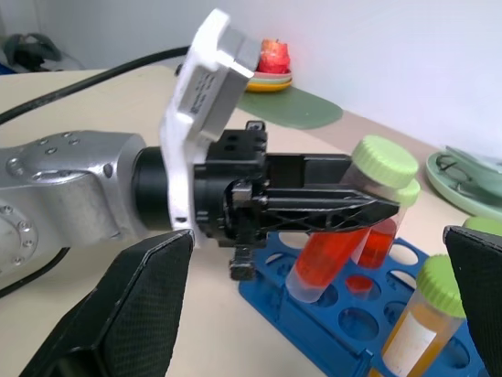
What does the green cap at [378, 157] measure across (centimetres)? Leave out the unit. 3.4
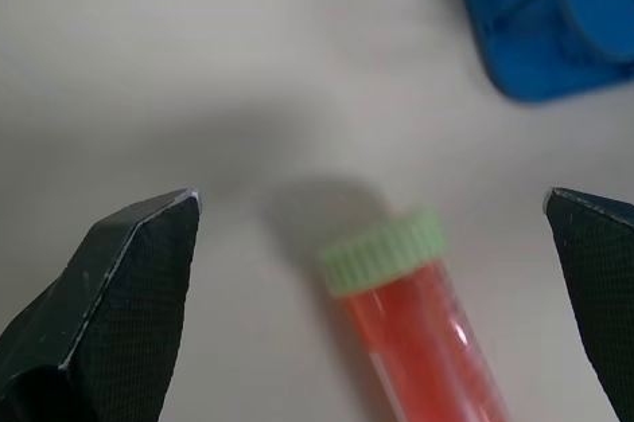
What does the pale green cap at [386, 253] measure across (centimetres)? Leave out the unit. 1.4
